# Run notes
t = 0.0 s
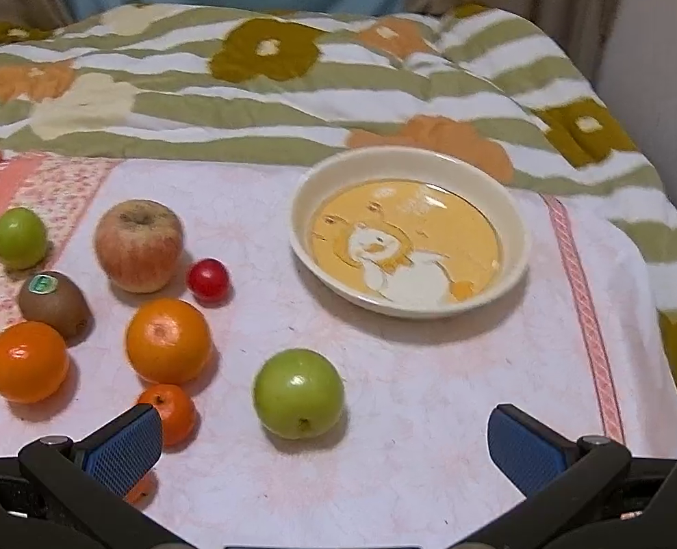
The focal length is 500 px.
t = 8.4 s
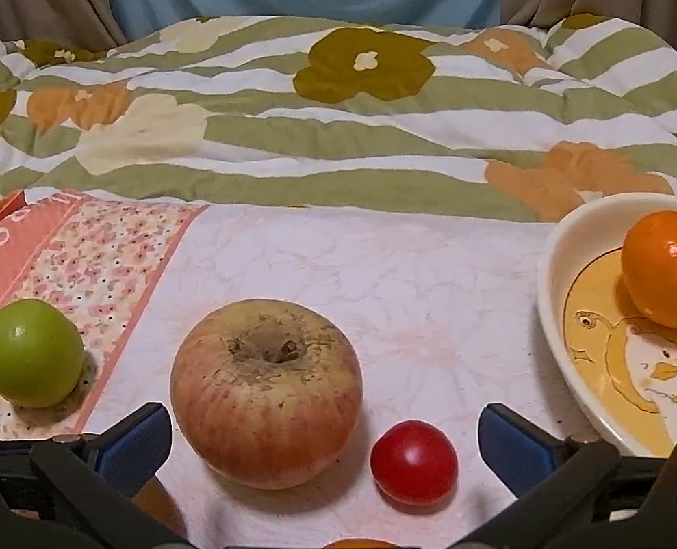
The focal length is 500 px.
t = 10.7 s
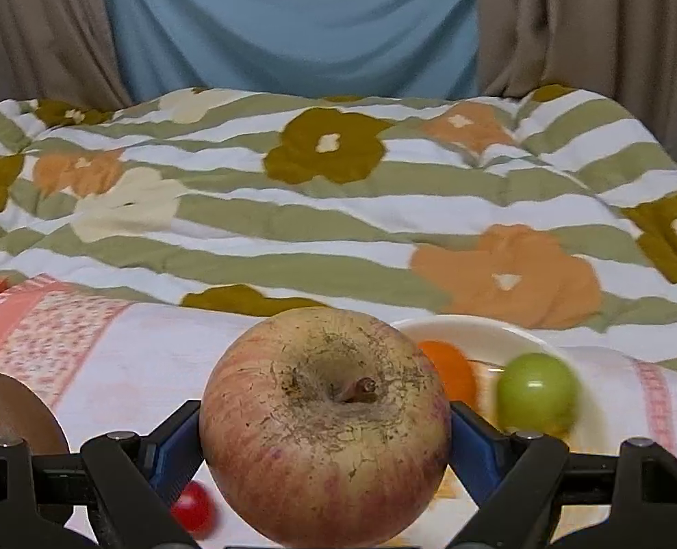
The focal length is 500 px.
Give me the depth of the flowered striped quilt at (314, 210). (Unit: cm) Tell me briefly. It's roughly 86.7 cm from the lens.
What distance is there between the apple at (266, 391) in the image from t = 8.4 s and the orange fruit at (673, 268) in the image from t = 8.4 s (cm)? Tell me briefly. My estimate is 19.2 cm.
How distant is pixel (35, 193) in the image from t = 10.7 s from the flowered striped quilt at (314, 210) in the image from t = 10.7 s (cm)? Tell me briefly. Straight line: 64.8 cm.
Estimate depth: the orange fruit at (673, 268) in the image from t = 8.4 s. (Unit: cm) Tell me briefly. That's 20.5 cm.
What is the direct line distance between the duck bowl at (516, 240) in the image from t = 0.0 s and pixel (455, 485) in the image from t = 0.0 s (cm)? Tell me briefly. About 21.1 cm.
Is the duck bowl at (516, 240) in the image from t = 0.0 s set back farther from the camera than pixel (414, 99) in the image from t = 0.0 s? No
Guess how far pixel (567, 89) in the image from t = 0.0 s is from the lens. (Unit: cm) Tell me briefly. The camera is 100.5 cm from pixel (567, 89) in the image from t = 0.0 s.
